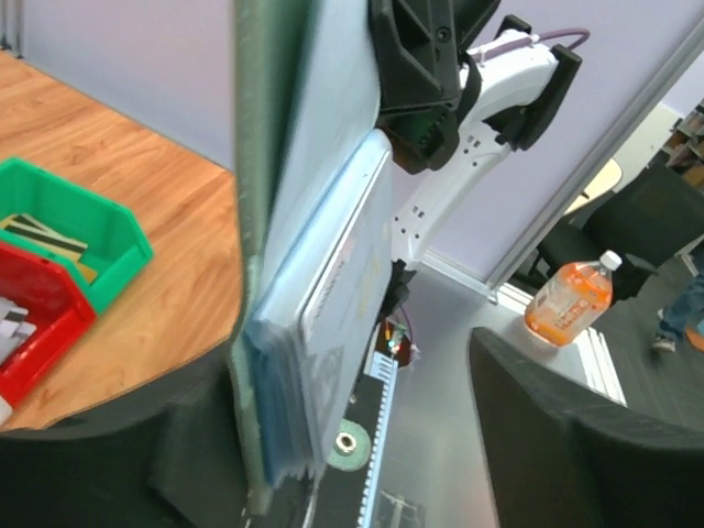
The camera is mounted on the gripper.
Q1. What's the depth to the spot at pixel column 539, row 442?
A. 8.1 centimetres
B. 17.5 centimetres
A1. A

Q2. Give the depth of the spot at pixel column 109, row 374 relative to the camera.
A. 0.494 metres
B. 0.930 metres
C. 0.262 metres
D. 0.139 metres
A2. A

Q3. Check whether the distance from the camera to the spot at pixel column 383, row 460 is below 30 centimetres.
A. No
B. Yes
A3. A

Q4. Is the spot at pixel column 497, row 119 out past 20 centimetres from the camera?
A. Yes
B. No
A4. A

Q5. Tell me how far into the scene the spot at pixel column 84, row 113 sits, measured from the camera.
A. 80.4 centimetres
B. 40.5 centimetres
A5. A

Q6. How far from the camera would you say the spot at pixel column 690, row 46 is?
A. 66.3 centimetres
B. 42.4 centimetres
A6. A

